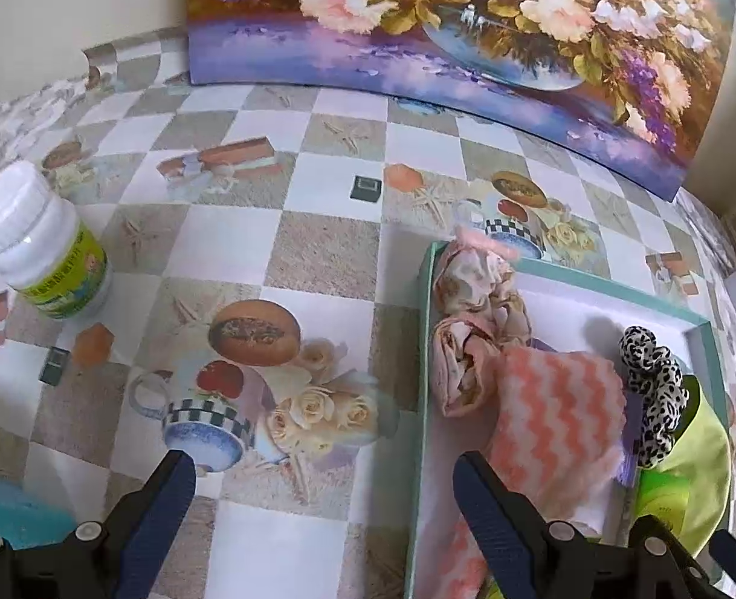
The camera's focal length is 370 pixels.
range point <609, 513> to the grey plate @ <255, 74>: No grey plate visible
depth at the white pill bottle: 0.130 meters
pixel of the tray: <419, 399>
